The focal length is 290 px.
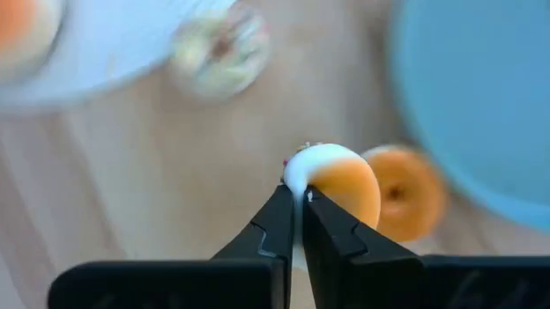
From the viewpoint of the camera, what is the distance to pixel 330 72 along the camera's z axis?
16.2 cm

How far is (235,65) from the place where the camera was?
0.165 metres

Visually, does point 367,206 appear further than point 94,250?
No

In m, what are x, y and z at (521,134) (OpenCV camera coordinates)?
(0.131, -0.011, 0.150)

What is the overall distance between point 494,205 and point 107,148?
0.219m

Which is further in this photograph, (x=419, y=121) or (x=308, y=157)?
(x=419, y=121)

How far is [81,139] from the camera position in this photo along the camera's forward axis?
0.553 ft

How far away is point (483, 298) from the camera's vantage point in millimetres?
37

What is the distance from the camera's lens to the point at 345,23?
16.1 cm

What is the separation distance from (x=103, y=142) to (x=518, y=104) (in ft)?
0.766

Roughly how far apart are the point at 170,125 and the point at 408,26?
0.145 metres

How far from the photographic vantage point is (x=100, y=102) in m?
0.168

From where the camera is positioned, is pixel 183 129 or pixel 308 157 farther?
pixel 183 129

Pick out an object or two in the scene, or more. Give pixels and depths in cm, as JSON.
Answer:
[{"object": "whitish tiny donut", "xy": [218, 53], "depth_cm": 16.5}, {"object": "tiny orange-tan donut", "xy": [337, 186], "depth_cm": 10.7}]

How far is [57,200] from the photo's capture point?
169 millimetres

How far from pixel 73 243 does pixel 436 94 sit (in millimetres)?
225

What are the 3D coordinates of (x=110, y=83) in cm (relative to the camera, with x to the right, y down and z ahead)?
(-9.7, -4.2, 16.7)

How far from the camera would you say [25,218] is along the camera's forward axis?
170mm
